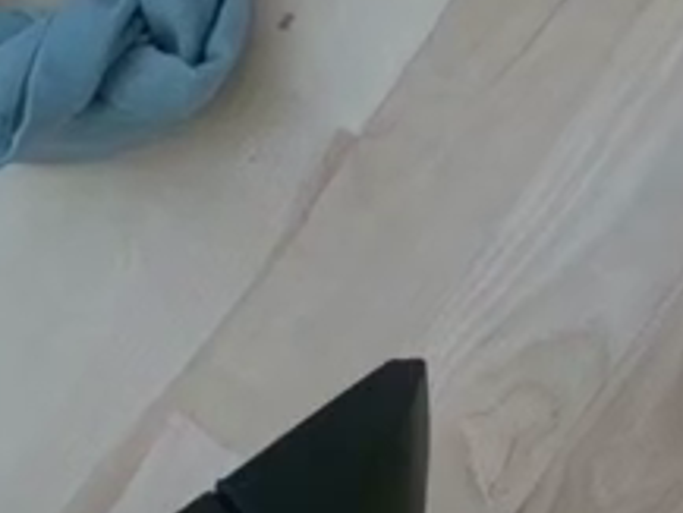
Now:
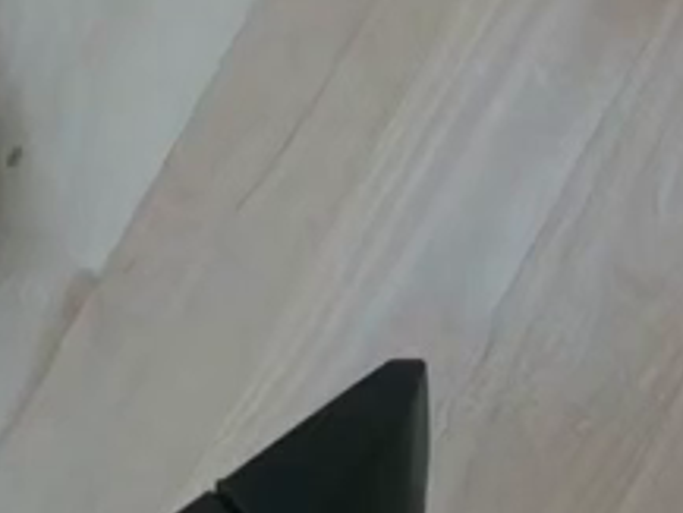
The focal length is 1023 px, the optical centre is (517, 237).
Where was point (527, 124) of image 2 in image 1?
out of view
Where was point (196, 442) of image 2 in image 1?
[442, 293]
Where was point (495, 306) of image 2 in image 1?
out of view
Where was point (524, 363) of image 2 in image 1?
out of view
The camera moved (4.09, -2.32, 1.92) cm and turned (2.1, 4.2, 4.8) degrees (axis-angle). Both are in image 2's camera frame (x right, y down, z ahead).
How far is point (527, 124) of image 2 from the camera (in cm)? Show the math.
Match in image 1: out of view, so can't triangulate
Depth by eye ≈ 25.0 cm
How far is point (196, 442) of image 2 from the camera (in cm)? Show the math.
Match in image 1: (442, 293)
Lens distortion: small
With the camera's turn undone = (442, 293) rotated by (-2.1, -4.2, -4.8) degrees = (372, 341)
Shift in x = 372 - 196 = 176 px
Pixels from centre = 372 - 517 = -145 px
Depth = (focal length * move right - pixels from centre * move ahead) / shift = (1023 * 4.09 - (-145) * 1.92) / 176 = (4184.07 - (-278.4)) / 176 = 4462.47 / 176 = 25.4 cm
